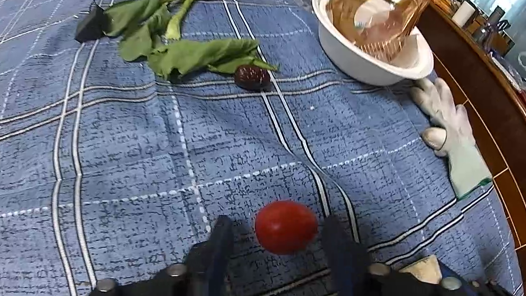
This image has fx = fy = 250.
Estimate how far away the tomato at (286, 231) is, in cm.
12.5
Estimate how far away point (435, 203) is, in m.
0.188
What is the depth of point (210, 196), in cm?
13.5
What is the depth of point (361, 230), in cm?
15.1
